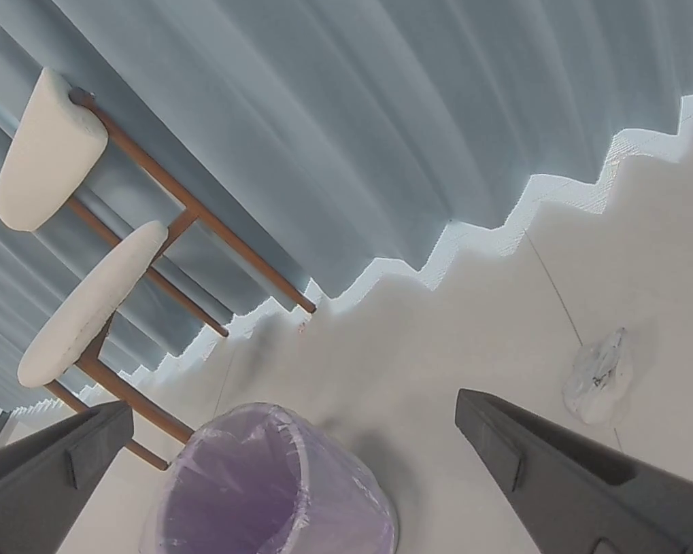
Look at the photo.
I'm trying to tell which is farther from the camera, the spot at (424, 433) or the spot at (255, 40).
the spot at (424, 433)
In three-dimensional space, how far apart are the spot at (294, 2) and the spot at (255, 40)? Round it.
11 centimetres
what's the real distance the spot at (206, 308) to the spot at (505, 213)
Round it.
81 centimetres
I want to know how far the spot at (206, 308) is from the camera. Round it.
98 centimetres
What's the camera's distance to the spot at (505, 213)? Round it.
63 centimetres
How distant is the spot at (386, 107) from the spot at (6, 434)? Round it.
366 centimetres
